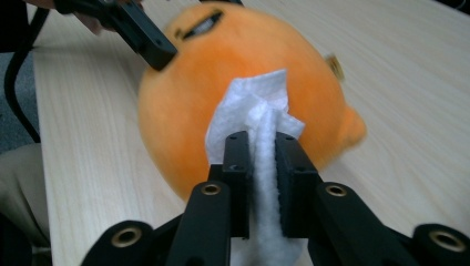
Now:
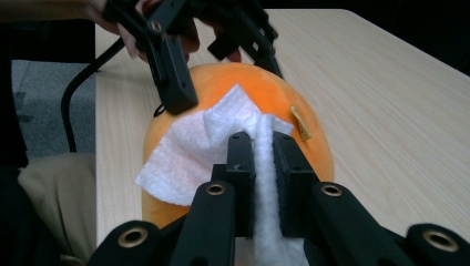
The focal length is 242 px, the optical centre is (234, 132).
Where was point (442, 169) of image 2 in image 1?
[414, 101]
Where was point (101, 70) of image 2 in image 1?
[37, 46]
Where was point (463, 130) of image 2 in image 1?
[436, 59]
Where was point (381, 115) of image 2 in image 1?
[352, 55]
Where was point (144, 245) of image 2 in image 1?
on the gripper
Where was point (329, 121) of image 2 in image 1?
hidden
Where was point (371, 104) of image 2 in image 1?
[342, 44]
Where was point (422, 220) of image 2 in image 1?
[394, 155]
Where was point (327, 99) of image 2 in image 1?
hidden
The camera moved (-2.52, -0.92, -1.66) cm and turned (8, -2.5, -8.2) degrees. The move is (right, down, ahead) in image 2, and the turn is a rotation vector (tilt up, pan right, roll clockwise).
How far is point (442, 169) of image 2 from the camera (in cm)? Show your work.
Same point in image 1: (414, 101)
Lens distortion: small
Without the rotation = (414, 101) rotated by (-8, 2.5, 8.2) degrees = (431, 162)
Shift in x = 431 − 442 = -11 px
Pixels from centre = 431 − 234 = 197 px
Depth = (focal length × move right − pixels from centre × move ahead) / shift = (242 × (-2.52) − 197 × (-1.66)) / (-11) = (-609.84 − (-327.02)) / (-11) = -282.82 / (-11) = 25.7 cm
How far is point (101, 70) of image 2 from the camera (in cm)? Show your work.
Same point in image 1: (37, 46)
Lens distortion: small
Without the rotation = (37, 46) rotated by (-8, 2.5, 8.2) degrees = (73, 60)
Shift in x = 73 − 101 = -28 px
Pixels from centre = 73 − 234 = -161 px
Depth = (focal length × move right − pixels from centre × move ahead) / shift = (242 × (-2.52) − (-161) × (-1.66)) / (-28) = (-609.84 − 267.26) / (-28) = -877.1 / (-28) = 31.3 cm
